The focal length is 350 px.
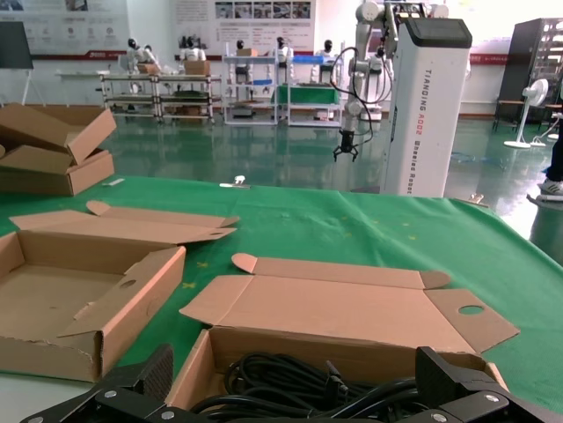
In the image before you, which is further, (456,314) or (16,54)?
(16,54)

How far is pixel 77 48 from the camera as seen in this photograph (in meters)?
6.226

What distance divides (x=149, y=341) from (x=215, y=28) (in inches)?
274.10

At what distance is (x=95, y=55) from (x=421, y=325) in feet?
24.686

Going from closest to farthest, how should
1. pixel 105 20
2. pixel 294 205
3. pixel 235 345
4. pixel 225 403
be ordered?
pixel 225 403
pixel 235 345
pixel 294 205
pixel 105 20

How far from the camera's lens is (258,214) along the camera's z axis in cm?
68.1

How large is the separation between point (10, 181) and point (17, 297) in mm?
461

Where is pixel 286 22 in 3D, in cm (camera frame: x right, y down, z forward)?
(5.4, -344.6, 618.6)

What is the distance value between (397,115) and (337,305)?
143.2 cm

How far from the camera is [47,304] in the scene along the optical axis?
40.3cm

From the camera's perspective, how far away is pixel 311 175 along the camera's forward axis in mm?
3350

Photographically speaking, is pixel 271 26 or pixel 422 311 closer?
pixel 422 311

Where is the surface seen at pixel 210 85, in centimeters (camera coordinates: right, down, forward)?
(-123.9, -218.7, 586.1)

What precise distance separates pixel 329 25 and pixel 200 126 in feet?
9.845

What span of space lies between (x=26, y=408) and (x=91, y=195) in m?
0.541

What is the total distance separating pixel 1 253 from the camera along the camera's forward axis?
1.477 ft

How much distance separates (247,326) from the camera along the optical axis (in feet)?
1.074

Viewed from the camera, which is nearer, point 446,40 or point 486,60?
point 446,40

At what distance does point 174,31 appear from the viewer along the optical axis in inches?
247.35

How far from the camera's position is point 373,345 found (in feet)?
1.003

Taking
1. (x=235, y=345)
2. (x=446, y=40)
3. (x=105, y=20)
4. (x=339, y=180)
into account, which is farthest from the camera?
(x=105, y=20)

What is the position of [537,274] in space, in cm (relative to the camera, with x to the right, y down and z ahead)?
(37.7, 9.1, 50.6)

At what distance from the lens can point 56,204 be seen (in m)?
0.693
